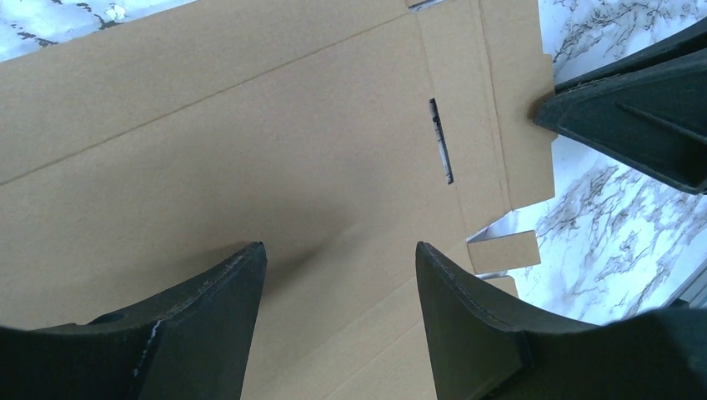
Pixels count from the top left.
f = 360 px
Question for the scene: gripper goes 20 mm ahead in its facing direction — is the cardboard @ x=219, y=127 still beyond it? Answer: Yes.
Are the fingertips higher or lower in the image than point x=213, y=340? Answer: Higher.
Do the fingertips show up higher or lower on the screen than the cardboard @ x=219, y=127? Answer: Lower.
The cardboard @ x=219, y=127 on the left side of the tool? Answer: Yes.
